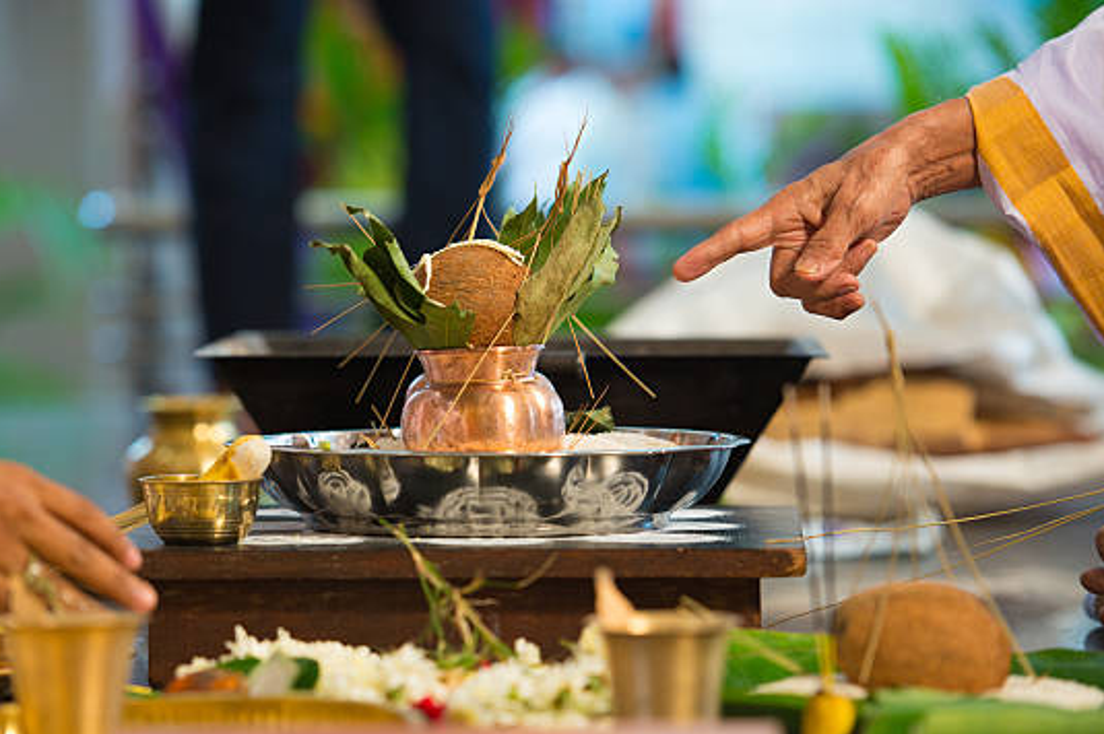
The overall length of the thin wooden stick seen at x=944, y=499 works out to 0.24 meters.
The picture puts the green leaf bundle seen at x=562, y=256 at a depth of 1.87 meters.
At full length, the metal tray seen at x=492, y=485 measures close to 0.31 meters.
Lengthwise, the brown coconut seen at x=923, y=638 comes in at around 0.11 meters.
